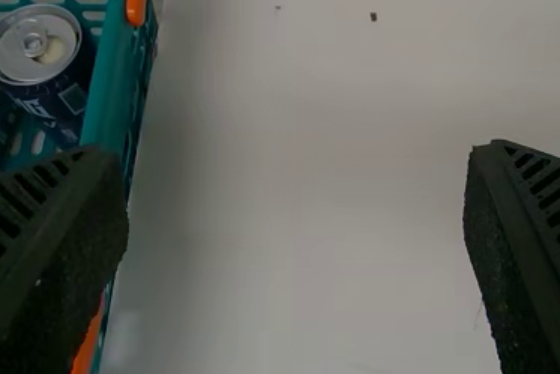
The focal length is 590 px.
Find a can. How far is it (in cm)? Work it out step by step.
Pixel: (39, 54)
Opposite edges: (17, 102), (83, 37)
Span in the image = sqrt((83 - 17)^2 + (102 - 37)^2) = 93 px
Actual span ≈ 5.3 cm
Depth = focal length * actual span / span in the image = 590 * 5.3 / 93 = 33.6 cm
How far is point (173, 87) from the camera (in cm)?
33.3
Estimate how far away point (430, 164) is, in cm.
31.3
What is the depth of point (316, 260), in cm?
29.0
